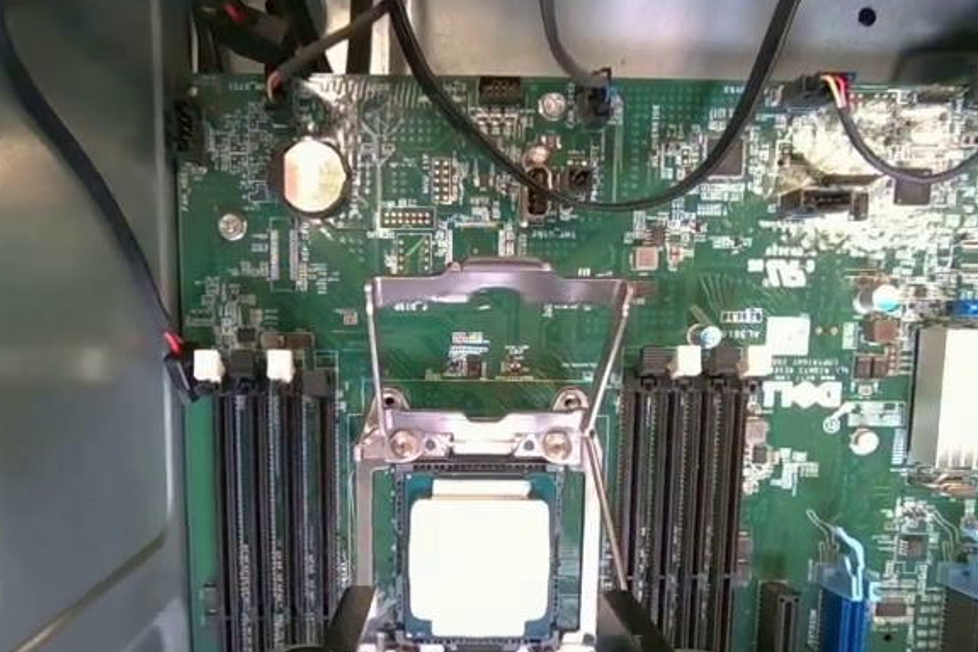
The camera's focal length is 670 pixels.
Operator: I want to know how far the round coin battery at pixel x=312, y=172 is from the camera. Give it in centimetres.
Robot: Approximately 19.2 centimetres.
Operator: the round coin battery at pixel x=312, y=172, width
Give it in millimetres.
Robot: I'd estimate 22 millimetres.
